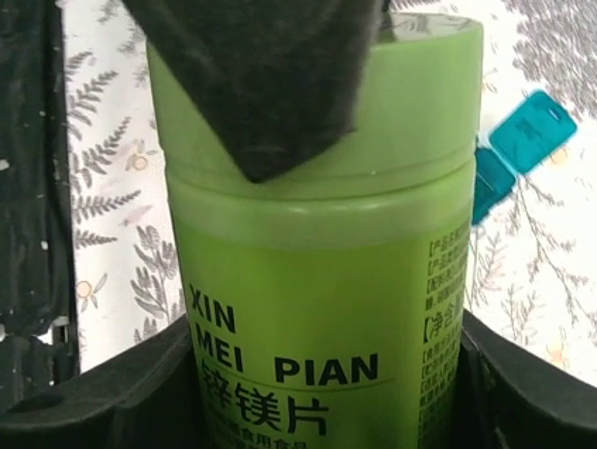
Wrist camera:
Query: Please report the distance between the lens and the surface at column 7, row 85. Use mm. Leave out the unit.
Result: 323
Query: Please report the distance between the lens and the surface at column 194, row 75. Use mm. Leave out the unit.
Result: 58
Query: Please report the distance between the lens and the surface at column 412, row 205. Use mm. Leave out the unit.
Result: 74
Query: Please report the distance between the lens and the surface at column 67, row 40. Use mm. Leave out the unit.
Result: 324
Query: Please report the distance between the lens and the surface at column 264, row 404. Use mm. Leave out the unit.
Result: 85
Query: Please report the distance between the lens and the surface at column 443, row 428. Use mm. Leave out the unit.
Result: 98
